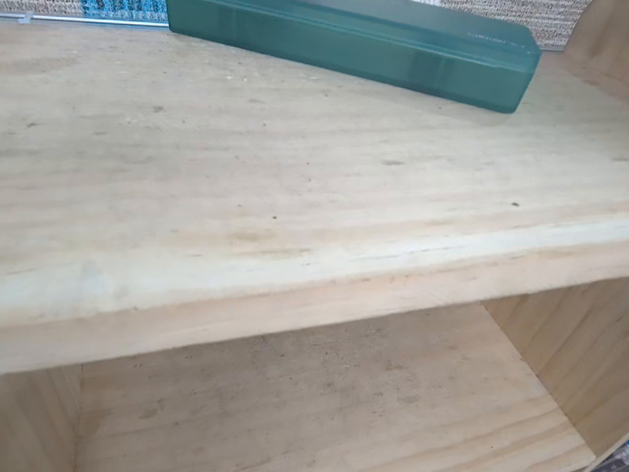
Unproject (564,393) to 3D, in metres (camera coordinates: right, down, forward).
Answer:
(0.208, 0.123, 0.347)

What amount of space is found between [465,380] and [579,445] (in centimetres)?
9.5

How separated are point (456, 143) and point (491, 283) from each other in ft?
0.22

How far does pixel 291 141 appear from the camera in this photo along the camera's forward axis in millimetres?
162

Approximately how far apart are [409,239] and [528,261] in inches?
1.51

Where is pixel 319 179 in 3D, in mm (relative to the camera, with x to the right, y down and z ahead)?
(1, -17, 143)

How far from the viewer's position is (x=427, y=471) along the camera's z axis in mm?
291

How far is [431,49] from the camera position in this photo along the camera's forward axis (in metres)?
0.21

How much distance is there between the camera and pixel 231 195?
12.9cm

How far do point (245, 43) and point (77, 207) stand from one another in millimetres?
157

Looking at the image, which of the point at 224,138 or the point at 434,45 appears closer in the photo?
the point at 224,138

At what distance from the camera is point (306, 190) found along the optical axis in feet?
0.45

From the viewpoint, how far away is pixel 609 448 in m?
0.31

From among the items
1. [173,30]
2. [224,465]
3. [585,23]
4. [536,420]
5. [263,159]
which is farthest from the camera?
[536,420]

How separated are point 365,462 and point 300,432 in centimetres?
5.0

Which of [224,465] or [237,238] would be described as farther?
[224,465]

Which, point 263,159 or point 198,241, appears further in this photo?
point 263,159

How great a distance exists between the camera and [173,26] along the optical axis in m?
0.24

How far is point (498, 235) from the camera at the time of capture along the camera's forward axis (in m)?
0.13

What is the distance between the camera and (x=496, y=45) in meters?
0.20

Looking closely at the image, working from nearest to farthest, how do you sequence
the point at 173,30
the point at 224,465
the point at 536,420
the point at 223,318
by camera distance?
the point at 223,318
the point at 173,30
the point at 224,465
the point at 536,420

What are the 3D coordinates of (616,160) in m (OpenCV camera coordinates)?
(0.127, -0.029, 0.184)

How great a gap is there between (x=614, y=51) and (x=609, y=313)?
168 millimetres
